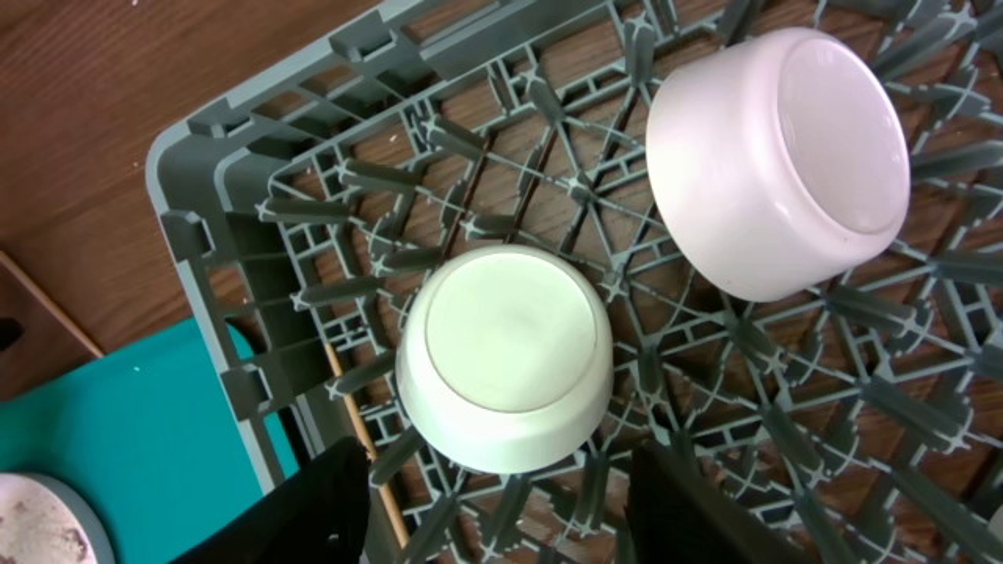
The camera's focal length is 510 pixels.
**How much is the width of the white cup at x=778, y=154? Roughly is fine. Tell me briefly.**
Something like 4 inches.

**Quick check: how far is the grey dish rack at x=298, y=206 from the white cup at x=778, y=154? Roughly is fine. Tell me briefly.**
About 10 inches, straight-line.

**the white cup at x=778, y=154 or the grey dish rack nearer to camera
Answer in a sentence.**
The white cup is closer.

